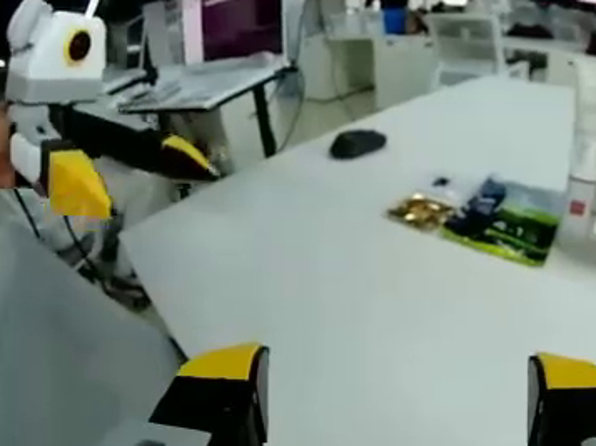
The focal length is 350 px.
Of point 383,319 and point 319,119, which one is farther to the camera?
point 319,119

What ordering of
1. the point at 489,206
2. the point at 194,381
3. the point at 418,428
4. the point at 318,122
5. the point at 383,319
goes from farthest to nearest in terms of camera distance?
the point at 318,122 → the point at 489,206 → the point at 383,319 → the point at 418,428 → the point at 194,381

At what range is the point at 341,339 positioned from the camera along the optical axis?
0.868ft

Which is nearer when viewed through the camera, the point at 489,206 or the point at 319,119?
the point at 489,206

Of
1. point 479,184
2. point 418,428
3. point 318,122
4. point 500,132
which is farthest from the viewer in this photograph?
point 318,122

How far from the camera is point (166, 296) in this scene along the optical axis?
34.8 centimetres

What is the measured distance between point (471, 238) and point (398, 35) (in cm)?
273.5

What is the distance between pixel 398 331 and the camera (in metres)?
0.258

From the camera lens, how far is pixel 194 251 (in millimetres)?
409

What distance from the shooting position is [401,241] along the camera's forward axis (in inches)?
13.80

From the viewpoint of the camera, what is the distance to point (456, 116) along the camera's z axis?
65.8 cm

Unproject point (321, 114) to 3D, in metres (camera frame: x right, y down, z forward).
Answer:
(0.198, -1.016, 3.219)

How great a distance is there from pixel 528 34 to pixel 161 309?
10.420 feet

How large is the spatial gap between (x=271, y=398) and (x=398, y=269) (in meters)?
0.165

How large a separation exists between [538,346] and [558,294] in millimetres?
64

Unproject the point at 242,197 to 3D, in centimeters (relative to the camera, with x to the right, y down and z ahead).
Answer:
(-7.9, -3.4, 50.0)

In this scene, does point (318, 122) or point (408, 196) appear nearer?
point (408, 196)

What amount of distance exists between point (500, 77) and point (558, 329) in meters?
1.054

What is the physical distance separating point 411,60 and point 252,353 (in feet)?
8.944

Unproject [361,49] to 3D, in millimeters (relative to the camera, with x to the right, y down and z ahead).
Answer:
(601, -1829, 3367)

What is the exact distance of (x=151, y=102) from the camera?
657 mm

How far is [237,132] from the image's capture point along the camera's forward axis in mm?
2043

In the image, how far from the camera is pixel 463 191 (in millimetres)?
408
